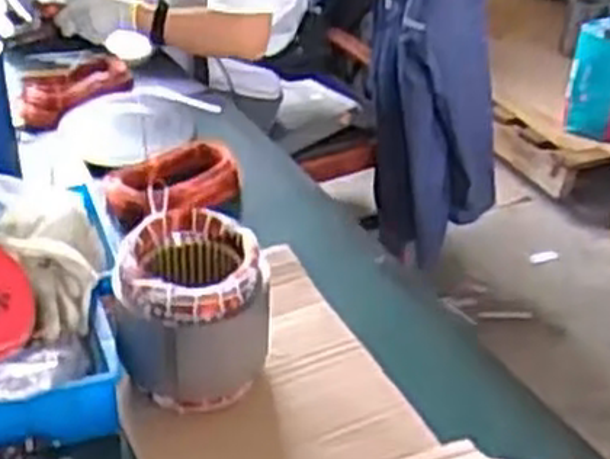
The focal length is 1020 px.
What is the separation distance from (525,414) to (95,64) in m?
1.033

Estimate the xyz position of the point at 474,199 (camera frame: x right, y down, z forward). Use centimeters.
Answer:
(39.0, -6.7, 244.9)

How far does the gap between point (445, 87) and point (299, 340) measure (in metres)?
1.155

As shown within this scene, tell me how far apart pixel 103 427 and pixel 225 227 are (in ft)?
0.802

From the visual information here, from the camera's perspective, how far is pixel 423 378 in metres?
1.171

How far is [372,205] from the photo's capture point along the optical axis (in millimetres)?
2510

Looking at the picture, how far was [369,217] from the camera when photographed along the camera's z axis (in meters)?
2.530

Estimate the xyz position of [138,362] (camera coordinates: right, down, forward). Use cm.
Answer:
(-17.2, 13.8, 104.2)

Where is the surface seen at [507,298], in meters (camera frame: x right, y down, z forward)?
(0.526, 0.184, 2.747)

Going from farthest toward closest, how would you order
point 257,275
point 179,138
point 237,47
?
point 237,47 > point 179,138 > point 257,275

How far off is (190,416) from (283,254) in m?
0.293

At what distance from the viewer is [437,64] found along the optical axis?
2.174 metres

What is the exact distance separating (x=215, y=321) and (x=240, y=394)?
0.123 metres

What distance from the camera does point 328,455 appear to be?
101.9 centimetres

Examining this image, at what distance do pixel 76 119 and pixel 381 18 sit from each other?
89.1cm

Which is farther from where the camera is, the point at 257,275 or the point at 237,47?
the point at 237,47

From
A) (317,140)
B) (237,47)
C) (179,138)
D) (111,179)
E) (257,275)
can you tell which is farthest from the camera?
(317,140)

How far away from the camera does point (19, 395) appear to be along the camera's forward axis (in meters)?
0.947

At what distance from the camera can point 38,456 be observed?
3.220ft

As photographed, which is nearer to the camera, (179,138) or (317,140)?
(179,138)

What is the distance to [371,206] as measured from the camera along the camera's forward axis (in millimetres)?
2519

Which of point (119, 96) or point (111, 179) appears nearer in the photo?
point (111, 179)

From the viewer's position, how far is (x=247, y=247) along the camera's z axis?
103.3 cm
